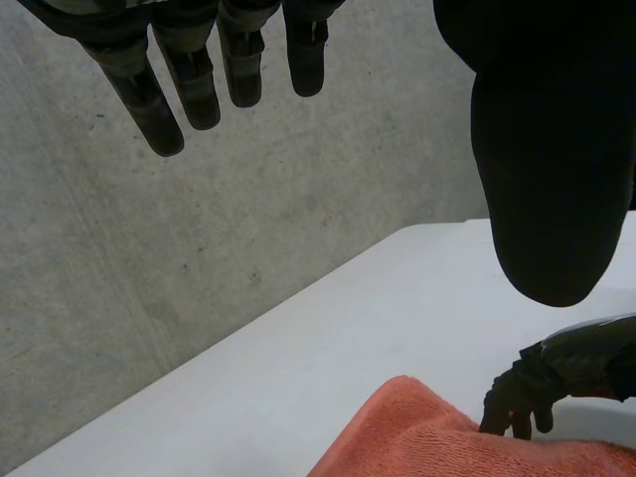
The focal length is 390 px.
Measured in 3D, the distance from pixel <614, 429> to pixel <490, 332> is one hundred sixty-six millimetres.
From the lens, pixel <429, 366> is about four hundred thirty millimetres away.
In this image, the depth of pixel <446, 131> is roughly one thousand one hundred thirteen millimetres.
